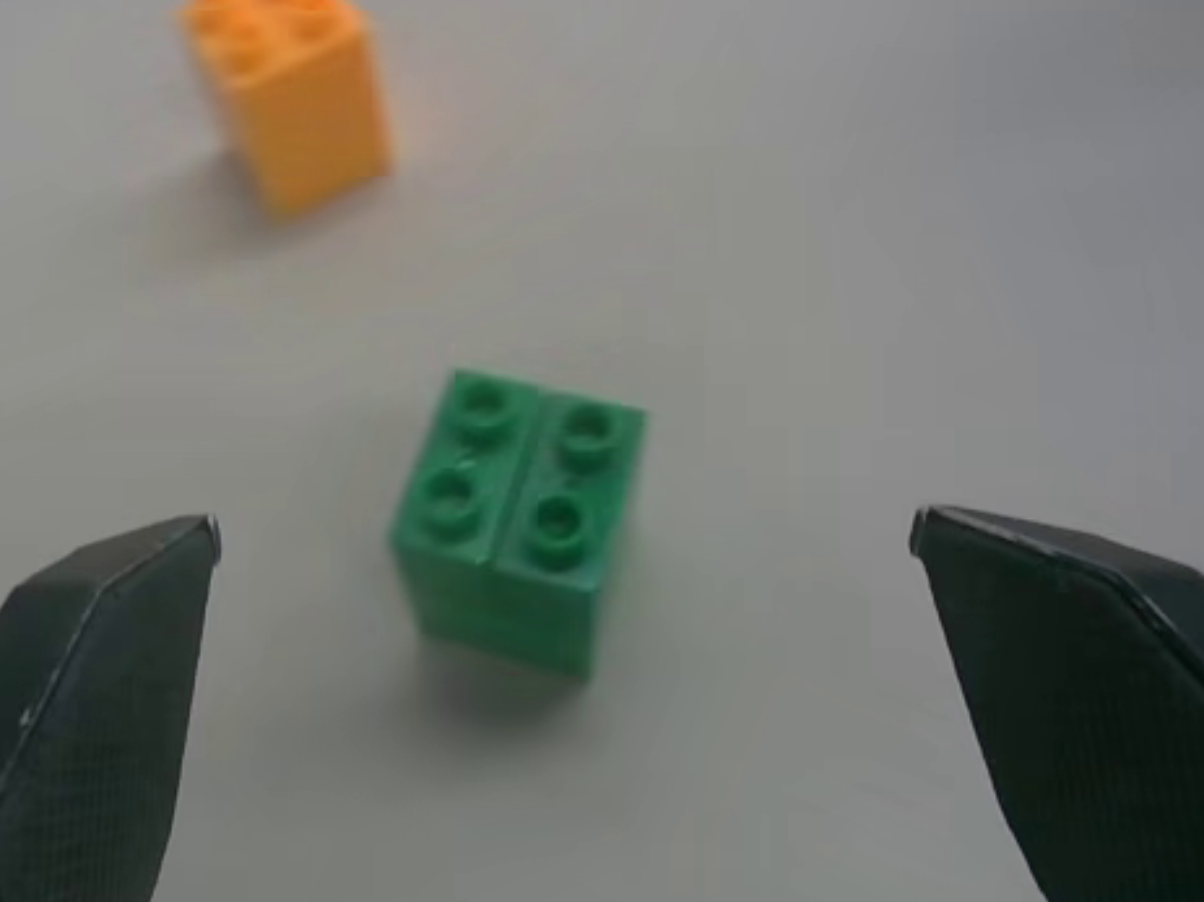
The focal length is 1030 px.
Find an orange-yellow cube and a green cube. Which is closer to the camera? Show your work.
Orange-yellow cube: at (284, 50), depth ≈ 19.8 cm
Green cube: at (510, 513), depth ≈ 14.7 cm
Depths: 14.7 < 19.8
Answer: green cube
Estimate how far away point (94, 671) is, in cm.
7.0
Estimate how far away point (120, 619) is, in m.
0.074
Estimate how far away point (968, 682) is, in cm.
9.2
